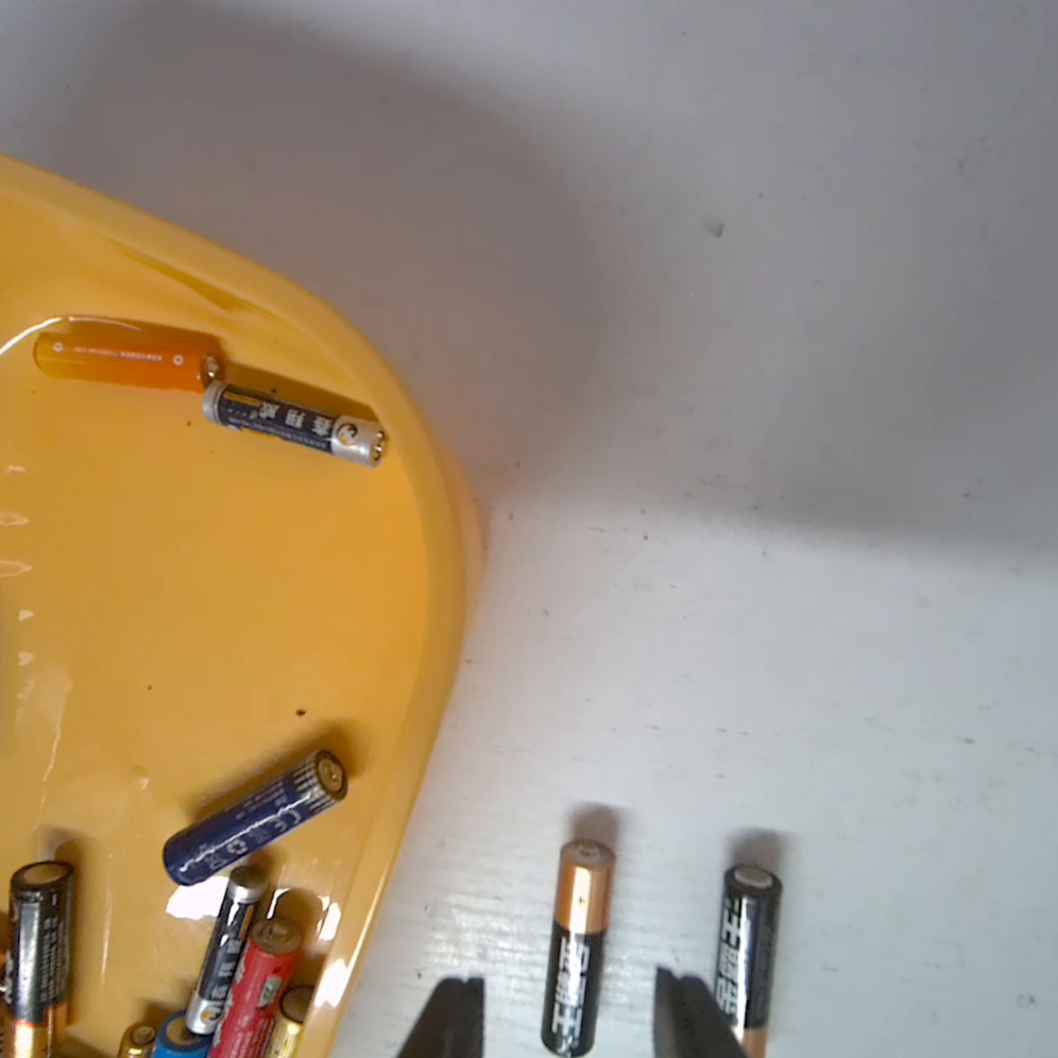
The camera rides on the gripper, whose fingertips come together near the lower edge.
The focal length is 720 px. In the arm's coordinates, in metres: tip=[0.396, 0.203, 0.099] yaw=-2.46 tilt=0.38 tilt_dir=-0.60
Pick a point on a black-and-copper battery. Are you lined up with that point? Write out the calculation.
Black-and-copper battery: at (583, 857)
Going straight down, the gripper lands at: (598, 788)
Gap right in the picture ~ -0.004 m
Gap up in the picture ~ -0.014 m
Picture right, in the arm's axes = (cos(yaw), sin(yaw)) = (cos(-2.46), sin(-2.46)) = (-0.777, -0.630)
Picture up, in the arm's axes = (-sin(yaw), cos(yaw)) = (0.630, -0.777)
Move = gap right * picture right + gap up * picture up = -0.004 * (-0.777, -0.630) + (-0.014) * (0.630, -0.777) = (-0.006, 0.013) m
Target = tip + move = (0.396, 0.203) + (-0.006, 0.013) = (0.390, 0.216) m
Distance to move = sqrt((-0.006)**2 + 0.013**2) = 0.014 m
Lined up (within 0.02 m)? 0.014 < 0.02, so yes
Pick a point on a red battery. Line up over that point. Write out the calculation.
Red battery: at (272, 945)
Going straight down, the gripper lands at: (598, 788)
Gap right in the picture ~ -0.083 m
Gap up in the picture ~ -0.039 m
Picture right, in the arm's axes = (cos(yaw), sin(yaw)) = (cos(-2.46), sin(-2.46)) = (-0.777, -0.630)
Picture up, in the arm's axes = (-sin(yaw), cos(yaw)) = (0.630, -0.777)
Move = gap right * picture right + gap up * picture up = -0.083 * (-0.777, -0.630) + (-0.039) * (0.630, -0.777) = (0.040, 0.083) m
Target = tip + move = (0.396, 0.203) + (0.040, 0.083) = (0.436, 0.286) m
Distance to move = sqrt(0.040**2 + 0.083**2) = 0.092 m
Already lined up (within 0.02 m)? 0.092 >= 0.02, so no
